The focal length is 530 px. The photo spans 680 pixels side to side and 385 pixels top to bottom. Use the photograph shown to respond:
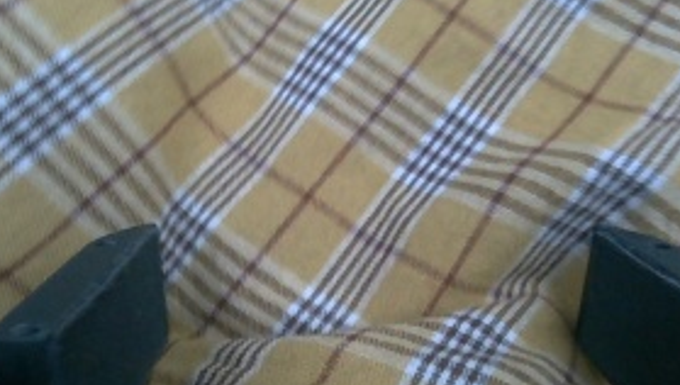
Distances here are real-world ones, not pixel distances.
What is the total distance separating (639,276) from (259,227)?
7.4 centimetres

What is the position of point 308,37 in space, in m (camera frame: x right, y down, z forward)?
(-0.009, -0.043, 0.150)

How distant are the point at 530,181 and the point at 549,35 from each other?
0.175 feet

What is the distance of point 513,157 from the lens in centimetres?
11.9

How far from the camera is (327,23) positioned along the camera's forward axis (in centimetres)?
15.1

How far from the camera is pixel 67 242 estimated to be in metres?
0.11

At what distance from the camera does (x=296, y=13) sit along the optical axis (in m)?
0.15

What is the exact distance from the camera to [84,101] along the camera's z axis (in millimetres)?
129

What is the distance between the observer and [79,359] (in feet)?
0.21

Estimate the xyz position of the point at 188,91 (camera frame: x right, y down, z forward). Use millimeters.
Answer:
(-39, -26, 137)

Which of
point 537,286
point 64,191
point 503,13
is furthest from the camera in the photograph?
point 503,13

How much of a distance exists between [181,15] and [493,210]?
96mm

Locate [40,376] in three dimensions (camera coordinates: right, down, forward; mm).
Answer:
(-35, 22, 60)

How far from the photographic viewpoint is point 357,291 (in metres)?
0.11

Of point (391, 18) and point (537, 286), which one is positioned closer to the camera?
point (537, 286)

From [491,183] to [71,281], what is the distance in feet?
0.27

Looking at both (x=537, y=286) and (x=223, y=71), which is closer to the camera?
(x=537, y=286)

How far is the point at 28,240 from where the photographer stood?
0.11 meters

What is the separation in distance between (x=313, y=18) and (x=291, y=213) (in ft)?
0.21

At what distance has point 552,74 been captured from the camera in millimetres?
138

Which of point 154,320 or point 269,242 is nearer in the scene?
point 154,320

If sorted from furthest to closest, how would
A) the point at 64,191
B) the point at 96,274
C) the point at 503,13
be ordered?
the point at 503,13 > the point at 64,191 > the point at 96,274

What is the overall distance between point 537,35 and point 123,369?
12.8 centimetres
